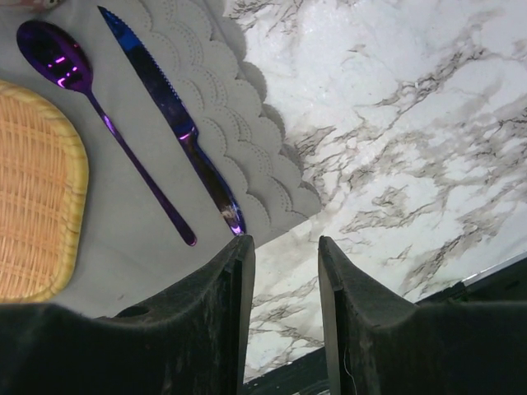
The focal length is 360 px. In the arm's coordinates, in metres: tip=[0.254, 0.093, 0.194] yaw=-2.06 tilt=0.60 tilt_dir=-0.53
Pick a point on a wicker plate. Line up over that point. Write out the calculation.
Wicker plate: at (16, 152)
Going straight down, the gripper lands at: (287, 169)
Error right in the image ≈ -0.222 m
Error up in the image ≈ 0.019 m
Image right, in the arm's axes = (cos(yaw), sin(yaw)) = (cos(-2.06), sin(-2.06)) = (-0.470, -0.883)
Image up, in the arm's axes = (-sin(yaw), cos(yaw)) = (0.883, -0.470)
Move = error right × image right + error up × image up = -0.222 × (-0.470, -0.883) + 0.019 × (0.883, -0.470) = (0.121, 0.187) m
New position = tip + move = (0.254, 0.093) + (0.121, 0.187) = (0.375, 0.280) m
Length of the move = √(0.121² + 0.187²) = 0.223 m
Already lined up (within 0.02 m)? 0.223 ≥ 0.02, so no
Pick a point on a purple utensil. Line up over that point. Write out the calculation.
Purple utensil: at (50, 48)
Going straight down, the gripper lands at: (287, 169)
Error right in the image ≈ -0.170 m
Error up in the image ≈ 0.095 m
Image right, in the arm's axes = (cos(yaw), sin(yaw)) = (cos(-2.06), sin(-2.06)) = (-0.470, -0.883)
Image up, in the arm's axes = (-sin(yaw), cos(yaw)) = (0.883, -0.470)
Move = error right × image right + error up × image up = -0.170 × (-0.470, -0.883) + 0.095 × (0.883, -0.470) = (0.164, 0.105) m
New position = tip + move = (0.254, 0.093) + (0.164, 0.105) = (0.418, 0.198) m
Length of the move = √(0.164² + 0.105²) = 0.195 m
Already lined up (within 0.02 m)? 0.195 ≥ 0.02, so no
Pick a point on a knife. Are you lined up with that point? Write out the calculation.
Knife: at (169, 103)
Going straight down, the gripper lands at: (287, 169)
Error right in the image ≈ -0.096 m
Error up in the image ≈ 0.057 m
Image right, in the arm's axes = (cos(yaw), sin(yaw)) = (cos(-2.06), sin(-2.06)) = (-0.470, -0.883)
Image up, in the arm's axes = (-sin(yaw), cos(yaw)) = (0.883, -0.470)
Move = error right × image right + error up × image up = -0.096 × (-0.470, -0.883) + 0.057 × (0.883, -0.470) = (0.095, 0.058) m
New position = tip + move = (0.254, 0.093) + (0.095, 0.058) = (0.349, 0.151) m
Length of the move = √(0.095² + 0.058²) = 0.111 m
Lined up (within 0.02 m)? 0.111 ≥ 0.02, so no
